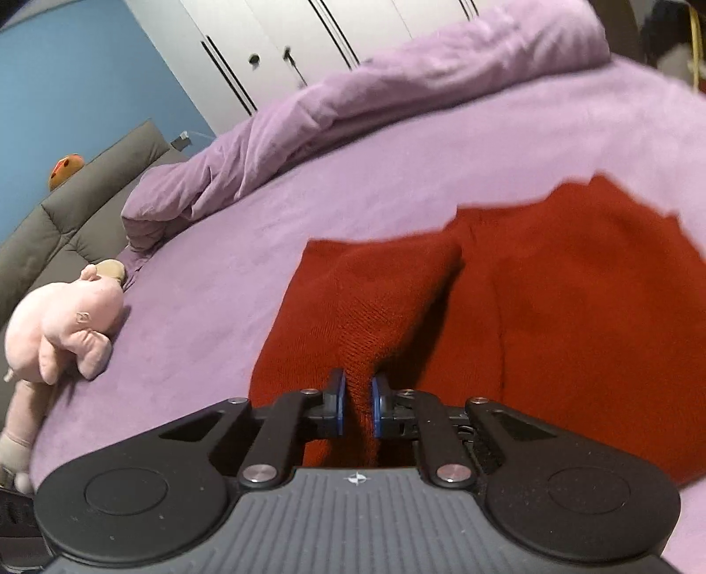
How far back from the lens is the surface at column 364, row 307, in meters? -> 0.161
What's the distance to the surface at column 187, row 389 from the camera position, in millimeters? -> 336
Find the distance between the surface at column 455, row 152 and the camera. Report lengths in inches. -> 16.2
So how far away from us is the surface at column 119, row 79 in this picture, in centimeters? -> 136.0
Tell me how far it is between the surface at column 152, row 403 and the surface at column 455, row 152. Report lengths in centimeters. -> 53.2
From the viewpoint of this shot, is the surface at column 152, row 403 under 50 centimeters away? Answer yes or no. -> yes
